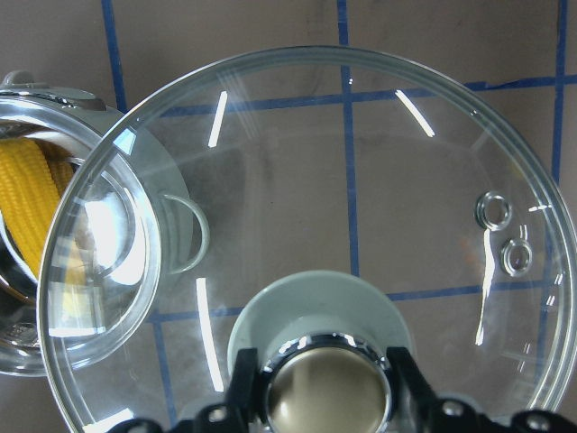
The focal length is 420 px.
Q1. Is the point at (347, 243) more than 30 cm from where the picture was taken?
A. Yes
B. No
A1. A

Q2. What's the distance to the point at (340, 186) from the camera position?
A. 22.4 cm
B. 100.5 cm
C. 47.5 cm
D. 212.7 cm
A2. C

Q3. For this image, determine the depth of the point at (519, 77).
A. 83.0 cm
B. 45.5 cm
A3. B

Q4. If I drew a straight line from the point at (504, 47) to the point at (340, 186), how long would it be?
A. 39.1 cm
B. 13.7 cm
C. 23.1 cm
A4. C

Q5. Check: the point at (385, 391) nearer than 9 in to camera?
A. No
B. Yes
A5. B

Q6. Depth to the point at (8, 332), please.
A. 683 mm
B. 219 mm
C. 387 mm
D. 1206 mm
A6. C

